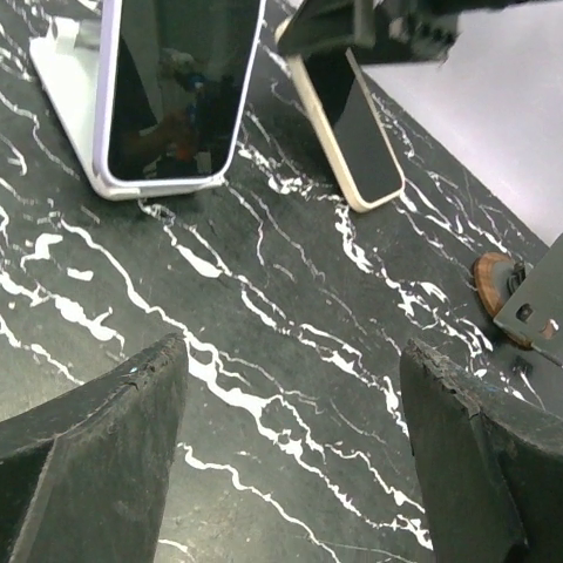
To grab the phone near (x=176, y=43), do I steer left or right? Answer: Left.
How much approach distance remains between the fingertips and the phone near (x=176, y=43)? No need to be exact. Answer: Approximately 0.14 m.
